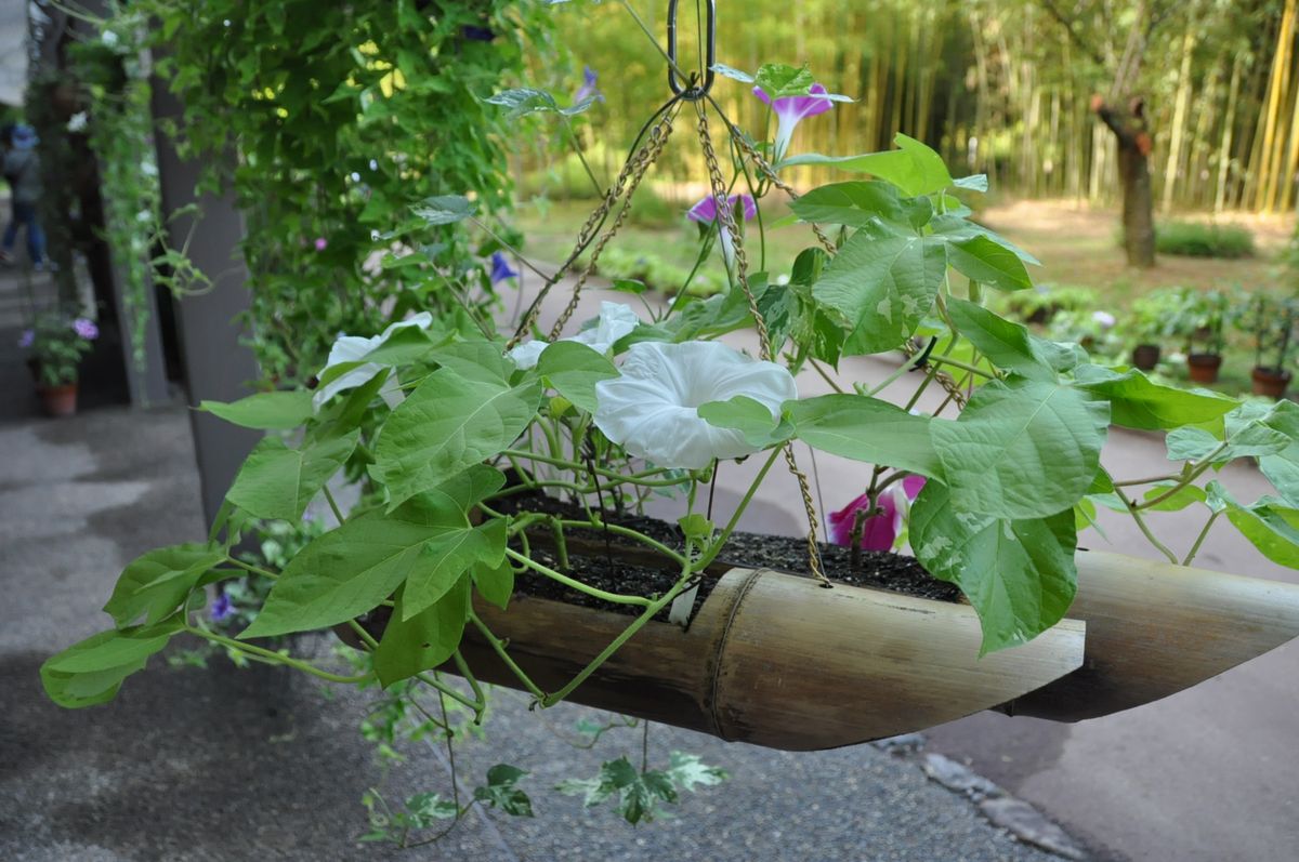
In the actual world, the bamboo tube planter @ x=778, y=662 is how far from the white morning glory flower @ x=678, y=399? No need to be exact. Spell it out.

Fifteen centimetres

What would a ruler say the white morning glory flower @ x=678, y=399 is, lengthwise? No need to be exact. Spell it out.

Ten centimetres

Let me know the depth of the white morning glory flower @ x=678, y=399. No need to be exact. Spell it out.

Eighty-six centimetres

